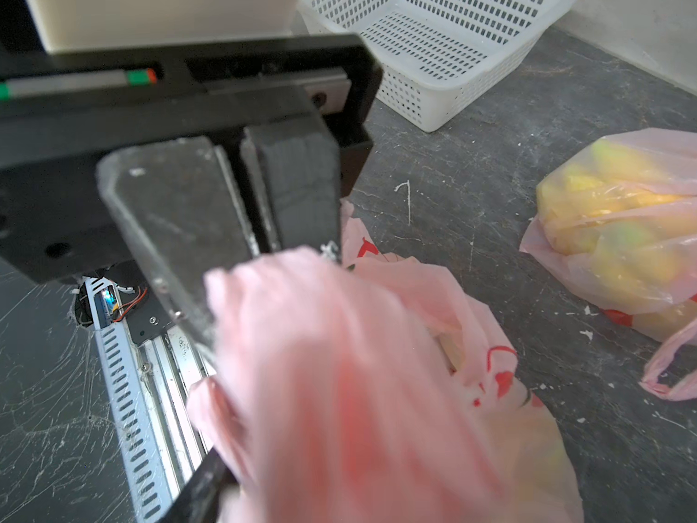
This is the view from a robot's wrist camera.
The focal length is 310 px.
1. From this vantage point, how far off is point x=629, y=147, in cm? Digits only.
29.6
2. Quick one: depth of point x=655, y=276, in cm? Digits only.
27.6
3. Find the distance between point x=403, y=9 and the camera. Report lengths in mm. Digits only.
598
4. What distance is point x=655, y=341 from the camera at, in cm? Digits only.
34.4
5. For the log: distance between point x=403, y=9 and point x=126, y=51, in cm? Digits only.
68.8
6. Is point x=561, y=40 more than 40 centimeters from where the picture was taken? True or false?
true
